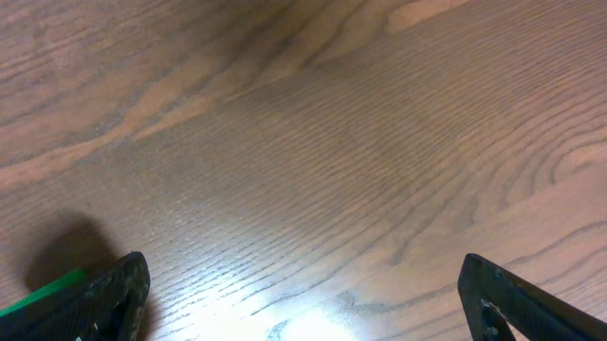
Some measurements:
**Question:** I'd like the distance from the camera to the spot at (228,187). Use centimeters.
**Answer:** 24.3cm

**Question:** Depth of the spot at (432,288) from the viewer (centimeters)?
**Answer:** 26.3cm

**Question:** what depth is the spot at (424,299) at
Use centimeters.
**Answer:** 26.3cm

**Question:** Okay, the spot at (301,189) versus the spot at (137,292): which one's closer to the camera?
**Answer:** The spot at (137,292)

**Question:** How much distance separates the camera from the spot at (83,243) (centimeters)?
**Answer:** 23.3cm

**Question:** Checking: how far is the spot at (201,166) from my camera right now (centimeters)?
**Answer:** 24.1cm

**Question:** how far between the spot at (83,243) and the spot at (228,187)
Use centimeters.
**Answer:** 11.7cm

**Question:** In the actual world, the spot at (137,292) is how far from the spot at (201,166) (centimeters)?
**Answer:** 16.1cm

